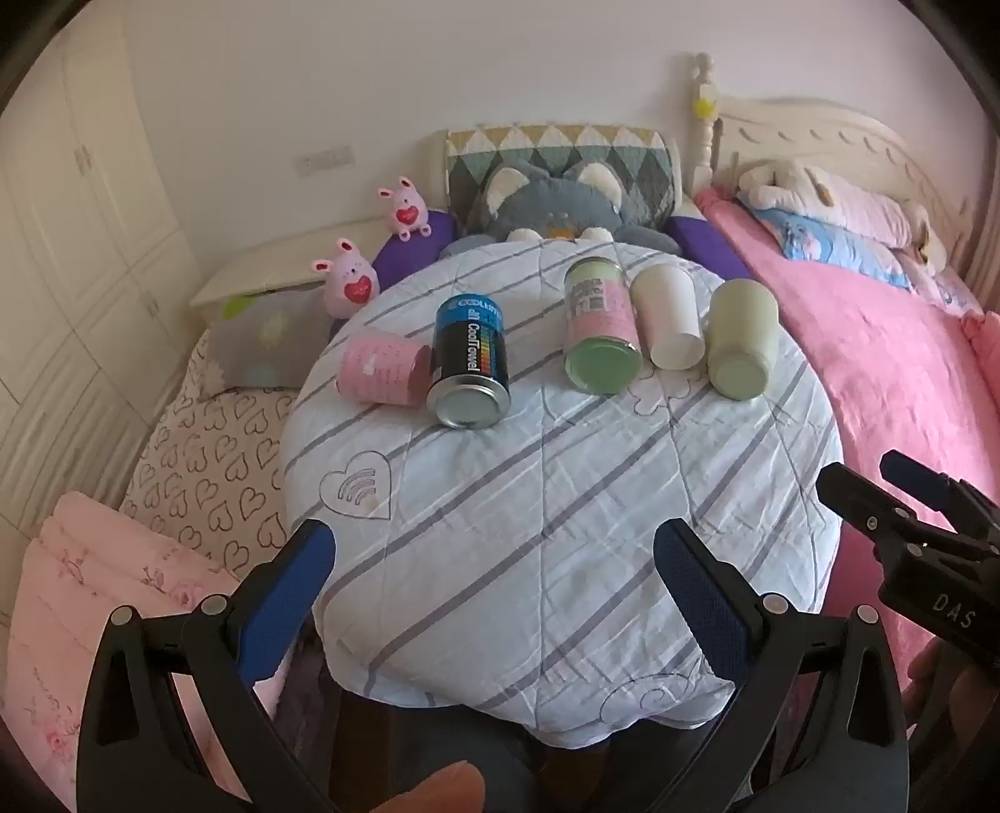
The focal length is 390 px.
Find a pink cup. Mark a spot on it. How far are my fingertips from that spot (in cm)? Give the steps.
Where the fingertips would meet: pixel (490, 512), depth ≈ 13.1 cm
Pink cup: pixel (383, 368), depth ≈ 30.5 cm
Ahead = object depth - fingertip depth = 30.5 - 13.1 = 17.4 cm
Right of the fingertips ≈ -8.8 cm
Down from the fingertips ≈ -7.0 cm
Distance = √(ahead² + right² + down²) = √(17.4² + (-8.8)² + (-7.0)²) = 20.7 cm
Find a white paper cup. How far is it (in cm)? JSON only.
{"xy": [664, 300], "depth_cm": 31.6}
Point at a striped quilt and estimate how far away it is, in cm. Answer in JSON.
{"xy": [494, 580], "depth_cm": 23.3}
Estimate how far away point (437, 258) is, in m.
0.90
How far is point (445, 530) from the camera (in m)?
0.26
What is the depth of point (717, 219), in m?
0.89
